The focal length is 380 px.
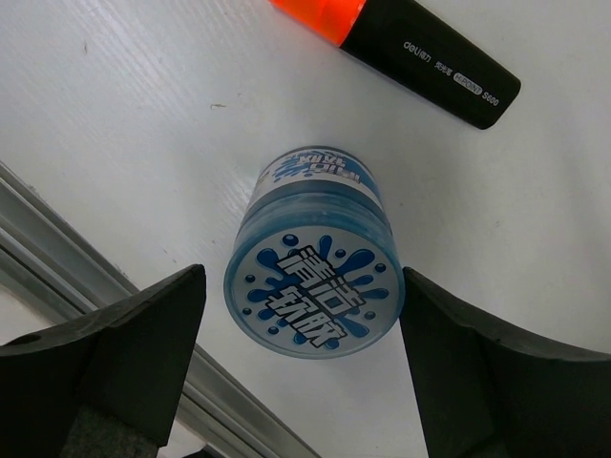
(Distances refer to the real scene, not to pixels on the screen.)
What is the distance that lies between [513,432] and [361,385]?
0.211 meters

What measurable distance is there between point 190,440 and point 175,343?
225mm

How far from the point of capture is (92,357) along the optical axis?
0.076m

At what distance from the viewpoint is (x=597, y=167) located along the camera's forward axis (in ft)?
0.579

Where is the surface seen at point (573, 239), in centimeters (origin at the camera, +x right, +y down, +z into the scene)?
(13.8, 0.7, 19.7)

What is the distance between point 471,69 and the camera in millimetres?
145

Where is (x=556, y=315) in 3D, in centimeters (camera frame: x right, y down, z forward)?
(14.7, 5.4, 22.4)

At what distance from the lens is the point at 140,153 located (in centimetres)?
17.9

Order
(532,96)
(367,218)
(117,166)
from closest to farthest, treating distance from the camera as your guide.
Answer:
(367,218)
(532,96)
(117,166)

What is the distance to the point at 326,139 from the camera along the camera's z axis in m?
0.173

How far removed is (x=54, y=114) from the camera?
0.170m

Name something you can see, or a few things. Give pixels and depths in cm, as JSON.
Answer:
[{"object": "blue-white tape roll", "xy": [315, 281], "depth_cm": 12.8}, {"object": "orange-capped highlighter", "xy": [420, 48], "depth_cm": 14.0}]

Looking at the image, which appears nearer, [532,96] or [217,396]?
[532,96]

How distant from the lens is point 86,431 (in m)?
0.074

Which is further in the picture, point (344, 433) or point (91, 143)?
point (344, 433)

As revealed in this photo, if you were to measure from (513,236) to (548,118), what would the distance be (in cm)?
6.2

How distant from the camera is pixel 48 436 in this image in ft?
0.219
